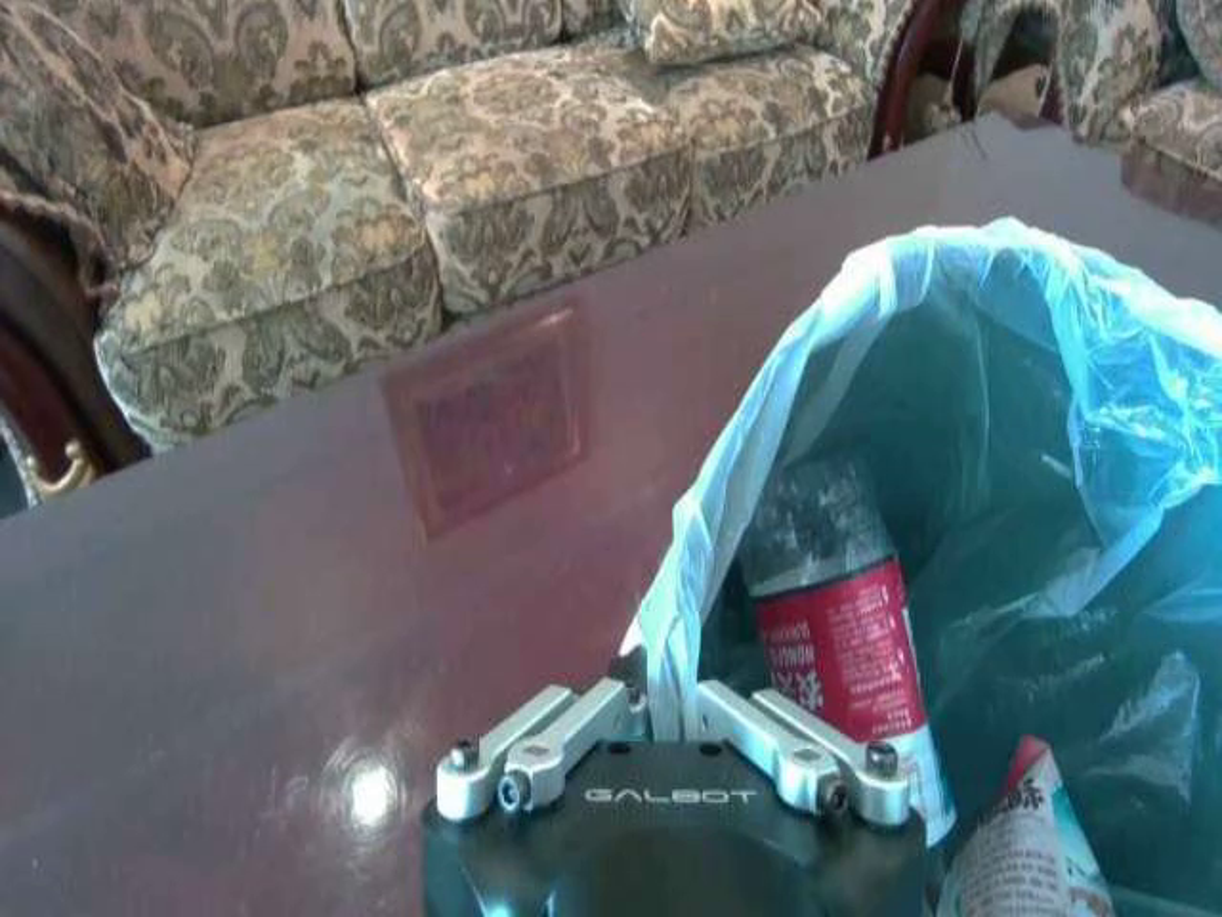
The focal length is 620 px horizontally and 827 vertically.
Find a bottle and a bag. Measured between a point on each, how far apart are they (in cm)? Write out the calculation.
Bottle: at (841, 639), depth: about 25.1 cm
Bag: at (898, 344), depth: about 25.8 cm
Offset across the image: about 9.4 cm
Depth offset = 25.8 - 25.1 = 0.7 cm
Straight-line distance = sqrt(offset across the image^2 + depth offset^2) = sqrt(9.4^2 + 0.7^2) = 9.4 cm
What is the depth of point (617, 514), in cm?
60.6
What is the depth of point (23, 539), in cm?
61.6
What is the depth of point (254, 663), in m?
0.52
